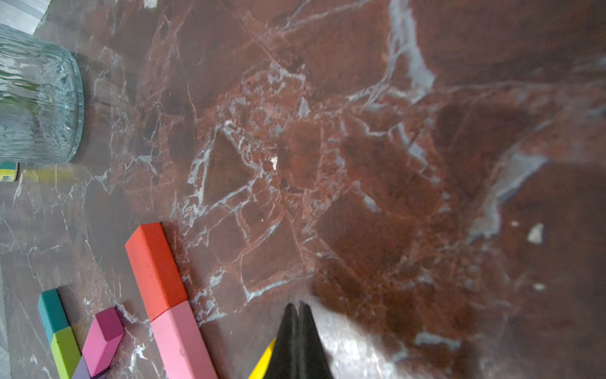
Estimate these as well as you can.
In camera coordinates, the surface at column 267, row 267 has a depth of 11.9 cm.
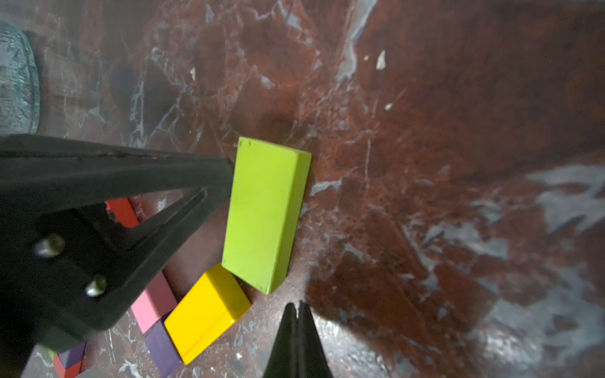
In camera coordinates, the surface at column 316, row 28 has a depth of 8.8 cm.
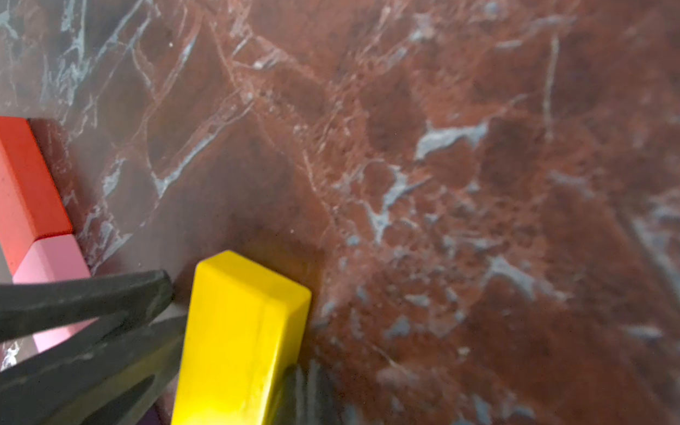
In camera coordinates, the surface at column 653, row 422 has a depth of 7.4 cm.
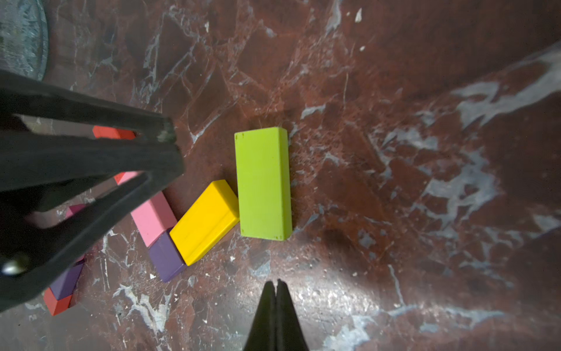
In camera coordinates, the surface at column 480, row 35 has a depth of 8.5 cm.
